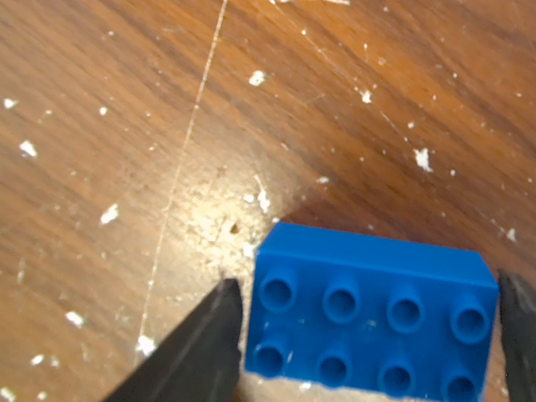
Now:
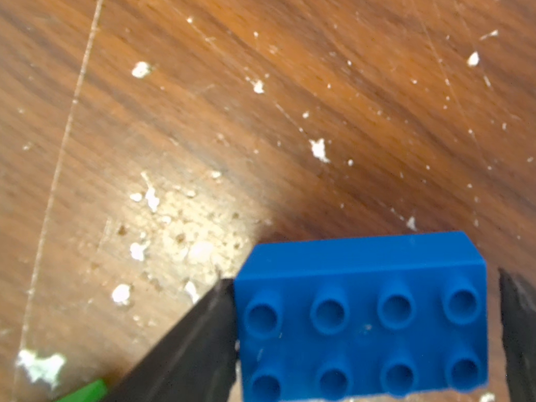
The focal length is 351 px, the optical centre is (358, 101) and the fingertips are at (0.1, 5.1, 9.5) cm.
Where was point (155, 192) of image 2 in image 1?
[266, 195]
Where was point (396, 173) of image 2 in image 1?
[498, 184]
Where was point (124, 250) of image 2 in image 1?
[236, 248]
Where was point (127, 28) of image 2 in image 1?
[246, 39]
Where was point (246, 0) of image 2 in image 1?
[357, 13]
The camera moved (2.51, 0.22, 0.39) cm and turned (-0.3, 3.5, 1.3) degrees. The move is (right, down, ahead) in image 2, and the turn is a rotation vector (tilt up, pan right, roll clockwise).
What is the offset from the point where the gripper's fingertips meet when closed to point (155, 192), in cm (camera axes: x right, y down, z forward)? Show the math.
Match in image 1: (266, 195)
Lens distortion: small
Corrected for the turn = (266, 195) rotated by (0.3, -3.5, -1.3) degrees = (245, 197)
Parallax in x = 245 − 155 = 90 px
Pixels from centre = 245 − 358 = -113 px
Depth = (focal length × move right − pixels from centre × move ahead) / parallax = (351 × 2.51 − (-113) × 0.39) / 90 = (881.01 − (-44.07)) / 90 = 925.08 / 90 = 10.3 cm
Right of the camera ≈ -6.0 cm
Down from the camera ≈ 2.5 cm
Offset = (right, down, depth) − fingertips = (-6.0, 2.5, 10.3) − (0.1, 5.1, 9.5) = (-6.1, -2.6, 0.8) cm
Would the fingertips close on that exact spot? no
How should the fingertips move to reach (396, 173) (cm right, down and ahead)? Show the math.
Match in image 1: (498, 184)
Lens distortion: small
Corrected for the turn = (498, 184) rotated by (0.3, -3.5, -1.3) degrees = (475, 177)
Parallax in x = 475 − 396 = 79 px
Pixels from centre = 475 − 358 = 117 px
Depth = (focal length × move right − pixels from centre × move ahead) / parallax = (351 × 2.51 − 117 × 0.39) / 79 = (881.01 − 45.63) / 79 = 835.38 / 79 = 10.6 cm
Right of the camera ≈ 1.1 cm
Down from the camera ≈ 2.0 cm
Offset = (right, down, depth) − fingertips = (1.1, 2.0, 10.6) − (0.1, 5.1, 9.5) = (1.0, -3.1, 1.1) cm
Would the fingertips close on that exact spot? no
